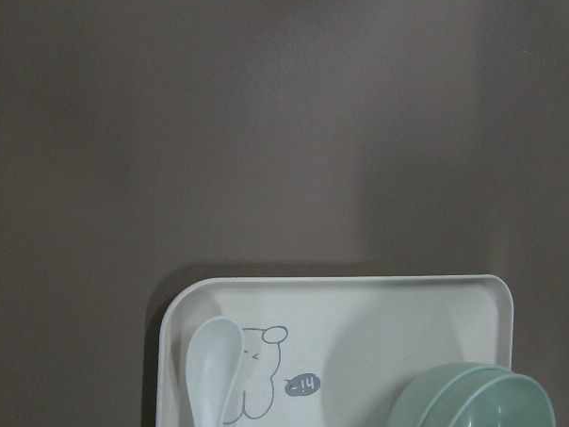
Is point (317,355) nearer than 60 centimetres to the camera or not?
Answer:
yes
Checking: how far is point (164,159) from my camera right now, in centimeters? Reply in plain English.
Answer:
Depth: 27.3 centimetres.
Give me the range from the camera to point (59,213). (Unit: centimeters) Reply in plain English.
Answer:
It's roughly 24.9 centimetres from the lens.
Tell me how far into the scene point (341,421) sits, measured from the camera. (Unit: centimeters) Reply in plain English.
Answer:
32.7 centimetres from the camera.
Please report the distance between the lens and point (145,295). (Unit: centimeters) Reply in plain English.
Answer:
Close to 26.8 centimetres.
